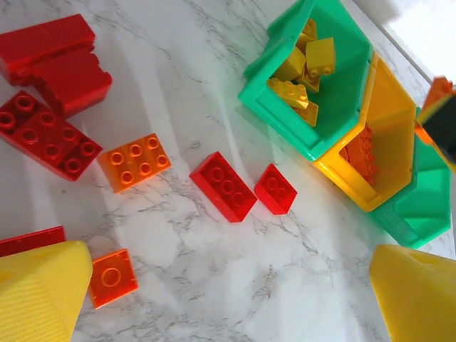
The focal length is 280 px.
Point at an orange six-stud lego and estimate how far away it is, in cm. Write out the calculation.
Location: (135, 162)
Endpoints: (105, 175), (162, 147)
Size in the image = √((162 - 105)² + (175 - 147)²) = 64 px
Actual size ≈ 5.0 cm
Depth = focal length · actual size / size in the image = 280 · 5.0 / 64 = 21.9 cm
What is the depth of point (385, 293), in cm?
8.9
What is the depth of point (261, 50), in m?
0.358
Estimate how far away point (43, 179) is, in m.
0.199
